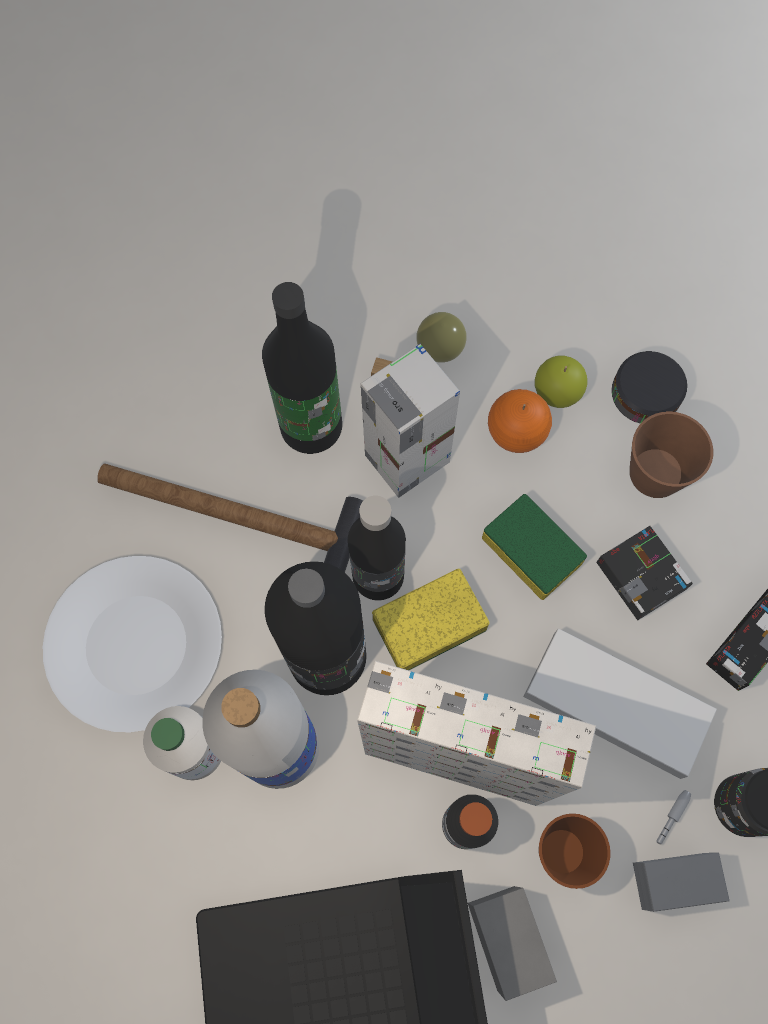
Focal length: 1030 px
[request] What is the distance between the camera and the box located at [409, 419]? Answer in centimetres. Format: JSON
[reply] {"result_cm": 103.9}
[request] What's the straight distance from the bottle located at [470, 822] over to the sponge located at [533, 546]? Answer in centimetres. Format: JSON
[reply] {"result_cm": 33.5}
[request] Can you estimate how far the block located at [680, 882] is from the box located at [409, 419]? Answer in centimetres. Format: JSON
[reply] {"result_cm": 53.8}
[request] If I'm looking through this camera, how far away is the spot at pixel [179, 761]? Answer in centimetres. Format: JSON
[reply] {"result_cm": 101.4}
[request] What's the range from the camera to the sponge located at [533, 546]? Answer in centimetres. Format: JSON
[reply] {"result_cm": 116.7}
[request] Camera distance of the block located at [680, 882]? Answer in centimetres. Format: JSON
[reply] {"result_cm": 103.4}
[request] Give me the range from the camera to the spot at pixel [54, 263]. Answer in centimetres. Format: JSON
[reply] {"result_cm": 132.9}
